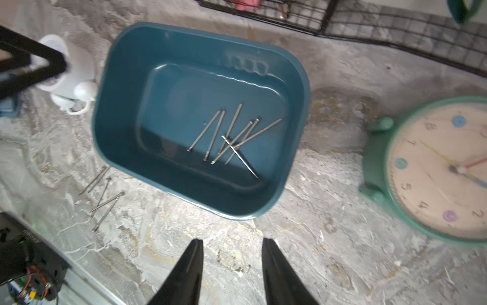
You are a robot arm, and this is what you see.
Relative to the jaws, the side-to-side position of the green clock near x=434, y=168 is 0.188 metres to the right.
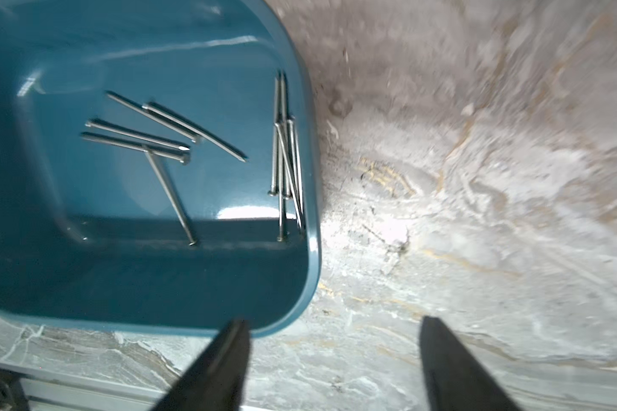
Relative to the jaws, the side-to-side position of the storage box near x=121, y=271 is 0.167 metres to the left.
